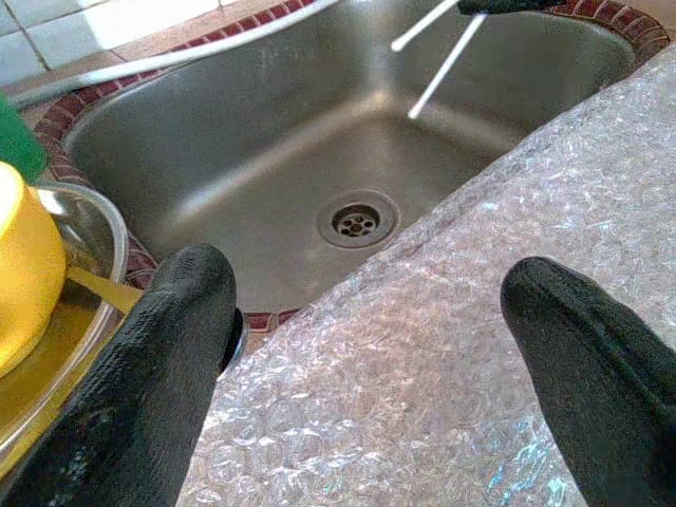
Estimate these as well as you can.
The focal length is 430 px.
(1) Determine the distance from pixel (531, 264) to pixel (544, 350). [millimetres] A rough figure will do.
Solution: 19
(2) Taking pixel (147, 123) as the reference, how far behind it is pixel (470, 81) in depth? [millimetres] A rough figure will do.
Solution: 88
(3) What depth does the camera see pixel (531, 264) at? [millimetres] A rough figure will do.
Solution: 93
(4) what is distance of pixel (568, 160) to the camera
[millimetres] A rough figure will do.
Solution: 194
(5) Could you estimate how far pixel (167, 434) is from the camera? [millimetres] A rough figure will do.
Solution: 67
